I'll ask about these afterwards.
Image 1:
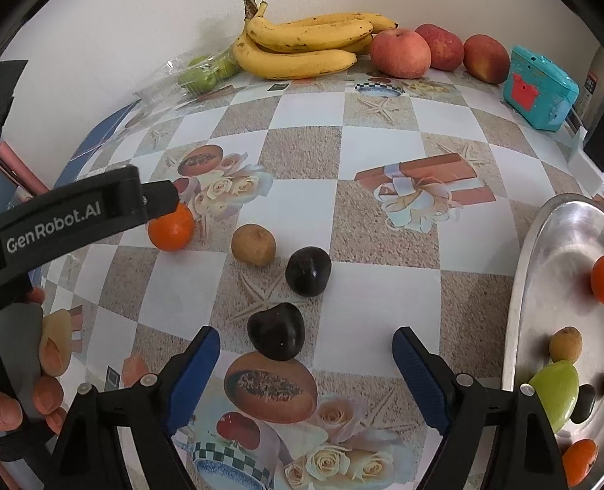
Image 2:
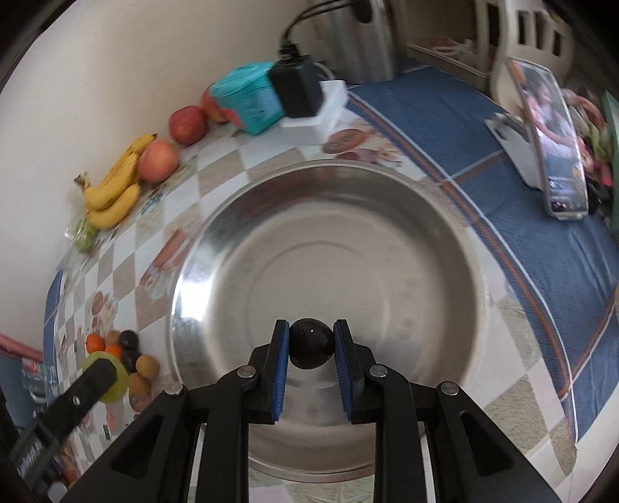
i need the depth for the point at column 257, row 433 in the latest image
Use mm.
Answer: 139 millimetres.
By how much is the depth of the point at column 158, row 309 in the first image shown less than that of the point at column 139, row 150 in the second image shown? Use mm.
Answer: 156 millimetres.
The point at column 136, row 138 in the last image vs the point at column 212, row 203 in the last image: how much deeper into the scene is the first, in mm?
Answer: 90 millimetres.
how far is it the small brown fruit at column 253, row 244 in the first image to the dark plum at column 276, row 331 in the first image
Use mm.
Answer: 50 millimetres.
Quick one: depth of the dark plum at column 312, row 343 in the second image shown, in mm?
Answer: 120 millimetres.
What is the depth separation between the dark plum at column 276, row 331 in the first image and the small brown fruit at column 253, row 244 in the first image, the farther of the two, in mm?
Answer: 26 millimetres.
